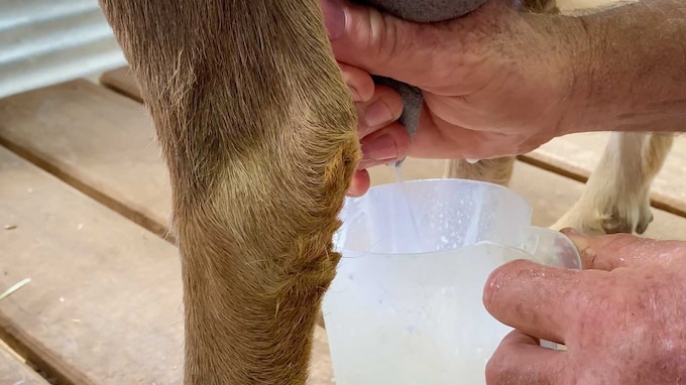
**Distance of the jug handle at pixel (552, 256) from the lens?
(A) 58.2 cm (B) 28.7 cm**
A

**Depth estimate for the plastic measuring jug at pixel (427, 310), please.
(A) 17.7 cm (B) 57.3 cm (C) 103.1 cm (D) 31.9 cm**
B

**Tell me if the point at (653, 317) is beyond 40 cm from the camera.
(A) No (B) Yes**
B

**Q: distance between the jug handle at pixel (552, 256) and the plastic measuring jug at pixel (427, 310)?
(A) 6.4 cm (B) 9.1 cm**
A

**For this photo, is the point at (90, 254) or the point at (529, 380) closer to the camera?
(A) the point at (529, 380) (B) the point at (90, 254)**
A

